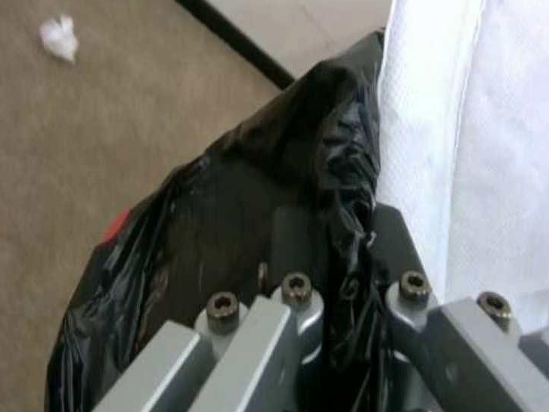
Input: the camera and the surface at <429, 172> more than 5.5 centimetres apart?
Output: yes
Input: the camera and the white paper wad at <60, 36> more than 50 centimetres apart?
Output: yes
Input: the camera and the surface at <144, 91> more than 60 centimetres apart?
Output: yes
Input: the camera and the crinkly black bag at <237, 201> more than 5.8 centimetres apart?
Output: yes
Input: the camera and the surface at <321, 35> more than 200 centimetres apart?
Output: no
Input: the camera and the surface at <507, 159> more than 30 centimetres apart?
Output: no
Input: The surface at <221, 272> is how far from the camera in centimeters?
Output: 12.0
